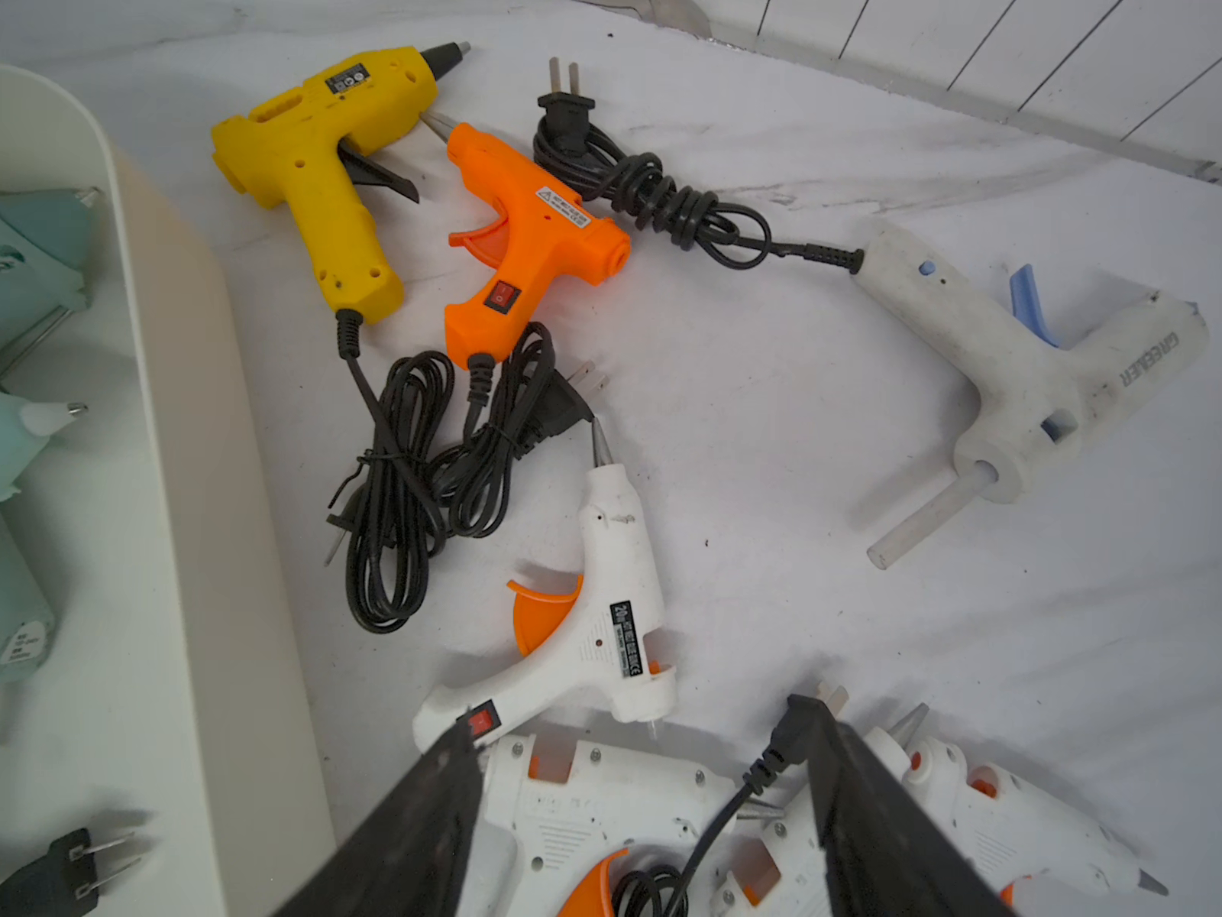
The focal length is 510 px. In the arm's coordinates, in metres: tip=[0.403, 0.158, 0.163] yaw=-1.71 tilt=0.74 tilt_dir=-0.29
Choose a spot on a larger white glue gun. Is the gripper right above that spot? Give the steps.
Larger white glue gun: at (580, 635)
Going straight down, the gripper lands at: (614, 670)
Gap right in the picture ≈ -0.015 m
Gap up in the picture ≈ 0.014 m
Picture right, in the arm's axes = (cos(yaw), sin(yaw)) = (cos(-1.71), sin(-1.71)) = (-0.139, -0.990)
Picture up, in the arm's axes = (-sin(yaw), cos(yaw)) = (0.990, -0.139)
Move = gap right * picture right + gap up * picture up = -0.015 * (-0.139, -0.990) + 0.014 * (0.990, -0.139) = (0.016, 0.013) m
New position = tip + move = (0.403, 0.158) + (0.016, 0.013) = (0.419, 0.171) m
Distance to move = sqrt(0.016^2 + 0.013^2) = 0.021 m
Lined up (within 0.02 m)? 0.021 >= 0.02, so no
